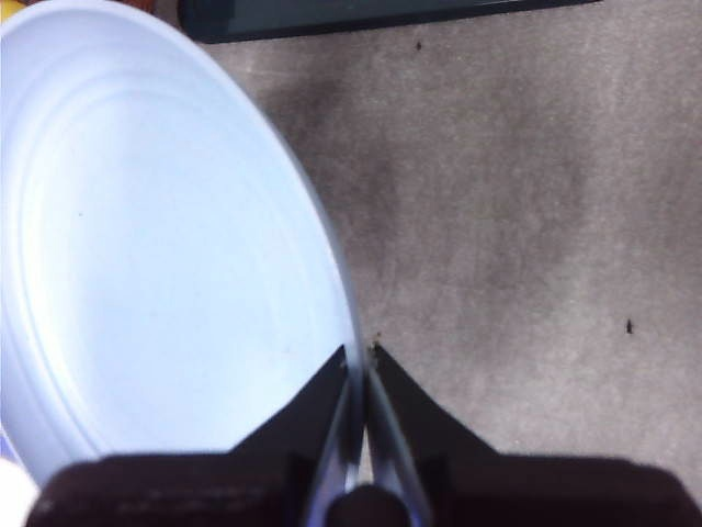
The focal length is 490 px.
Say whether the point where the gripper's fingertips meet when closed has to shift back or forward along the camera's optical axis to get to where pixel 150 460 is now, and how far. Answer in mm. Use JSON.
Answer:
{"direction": "back", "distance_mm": 66}

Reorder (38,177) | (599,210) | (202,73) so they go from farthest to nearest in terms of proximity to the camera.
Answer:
(599,210)
(38,177)
(202,73)

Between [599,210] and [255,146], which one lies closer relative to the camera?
[255,146]

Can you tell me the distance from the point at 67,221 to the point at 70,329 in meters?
0.047

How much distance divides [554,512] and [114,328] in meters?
0.189

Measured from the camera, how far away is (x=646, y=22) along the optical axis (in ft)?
0.699

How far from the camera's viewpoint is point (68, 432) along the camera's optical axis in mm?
210

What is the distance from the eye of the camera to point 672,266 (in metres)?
0.203

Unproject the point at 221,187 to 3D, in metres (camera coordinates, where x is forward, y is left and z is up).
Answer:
(0.157, 0.044, 0.024)

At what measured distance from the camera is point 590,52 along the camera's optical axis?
8.75 inches

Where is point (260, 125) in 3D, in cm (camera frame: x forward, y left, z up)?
(12.0, 2.4, 3.3)

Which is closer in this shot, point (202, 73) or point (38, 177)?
point (202, 73)

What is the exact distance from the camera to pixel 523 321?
0.227 metres

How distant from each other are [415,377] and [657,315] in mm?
110

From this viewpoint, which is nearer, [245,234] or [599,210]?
[245,234]

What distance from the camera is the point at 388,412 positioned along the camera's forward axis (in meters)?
0.094

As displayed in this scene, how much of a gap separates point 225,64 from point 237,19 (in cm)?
2.7

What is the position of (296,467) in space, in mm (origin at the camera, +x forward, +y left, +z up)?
(63, 8, -26)

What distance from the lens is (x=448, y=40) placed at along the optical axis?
25.2 cm

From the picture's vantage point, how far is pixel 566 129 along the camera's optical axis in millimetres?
225

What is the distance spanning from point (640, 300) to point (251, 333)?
0.521ft

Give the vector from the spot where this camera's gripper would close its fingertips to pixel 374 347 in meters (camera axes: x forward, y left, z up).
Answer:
(0.004, -0.003, 0.008)

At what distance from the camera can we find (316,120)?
11.10 inches

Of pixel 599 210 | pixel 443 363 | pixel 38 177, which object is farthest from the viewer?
pixel 443 363

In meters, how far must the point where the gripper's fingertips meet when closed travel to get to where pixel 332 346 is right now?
0.024

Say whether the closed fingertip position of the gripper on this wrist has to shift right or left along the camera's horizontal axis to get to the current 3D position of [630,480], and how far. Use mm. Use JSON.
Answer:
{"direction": "right", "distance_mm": 29}

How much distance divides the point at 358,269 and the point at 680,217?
14.7 cm
